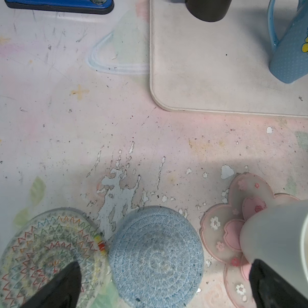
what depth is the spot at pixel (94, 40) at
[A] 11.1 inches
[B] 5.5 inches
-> [A]
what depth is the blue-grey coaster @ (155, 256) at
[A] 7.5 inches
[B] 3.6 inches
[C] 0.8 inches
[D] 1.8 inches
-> [A]
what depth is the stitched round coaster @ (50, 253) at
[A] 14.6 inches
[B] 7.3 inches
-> [B]
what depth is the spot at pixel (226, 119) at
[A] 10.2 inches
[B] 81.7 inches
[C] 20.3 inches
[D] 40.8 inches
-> [A]
